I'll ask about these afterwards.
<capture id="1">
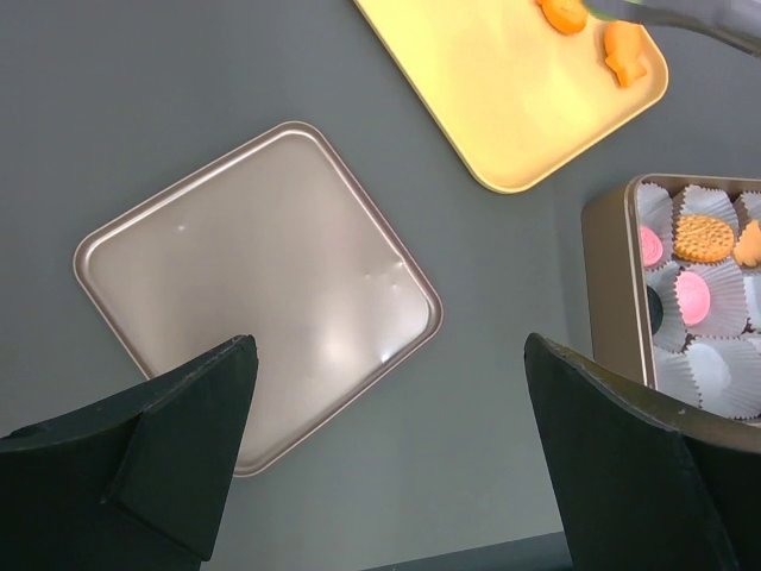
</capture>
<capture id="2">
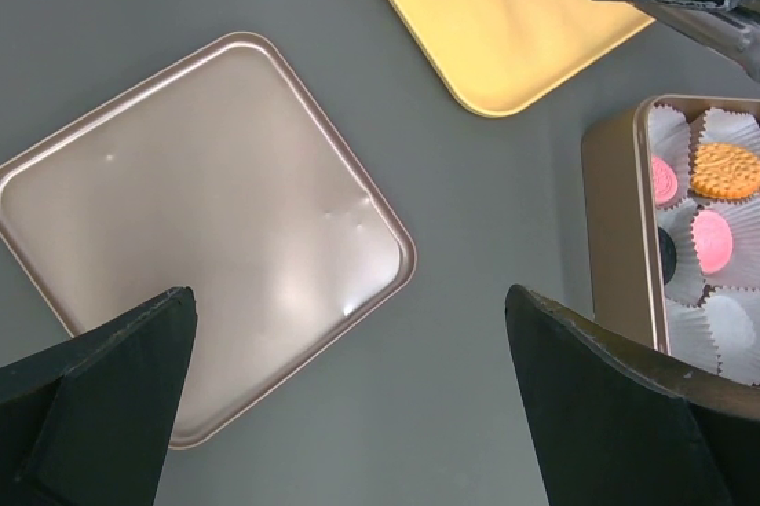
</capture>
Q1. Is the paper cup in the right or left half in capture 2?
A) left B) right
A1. B

